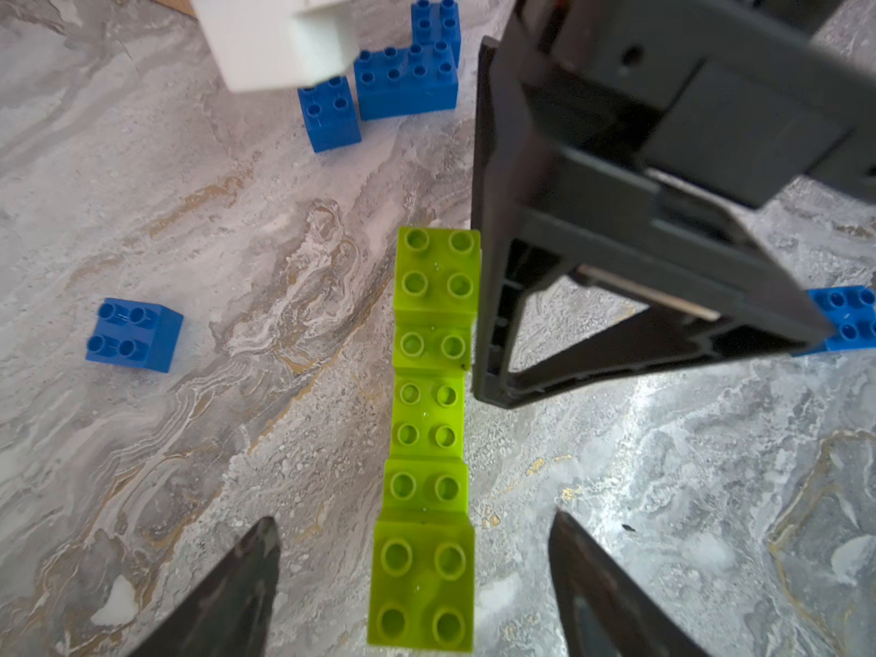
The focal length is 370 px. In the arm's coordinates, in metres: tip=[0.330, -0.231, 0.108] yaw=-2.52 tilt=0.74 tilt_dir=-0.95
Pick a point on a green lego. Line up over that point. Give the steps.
Green lego: pixel (431, 426)
Going straight down, the gripper lands at: (416, 511)
Error right in the picture ≈ 0.006 m
Error up in the picture ≈ 0.025 m
Picture right, in the arm's axes = (cos(yaw), sin(yaw)) = (cos(-2.52), sin(-2.52)) = (-0.813, -0.582)
Picture up, in the arm's axes = (-sin(yaw), cos(yaw)) = (0.582, -0.813)
Move = error right · picture right + error up · picture up = 0.006 · (-0.813, -0.582) + 0.025 · (0.582, -0.813) = (0.010, -0.024) m
Goal = tip + move = (0.330, -0.231) + (0.010, -0.024) = (0.340, -0.255) m
Length of the move = √(0.010² + (-0.024)²) = 0.026 m
Lined up before moving (within 0.02 m)? 0.026 ≥ 0.02, so no
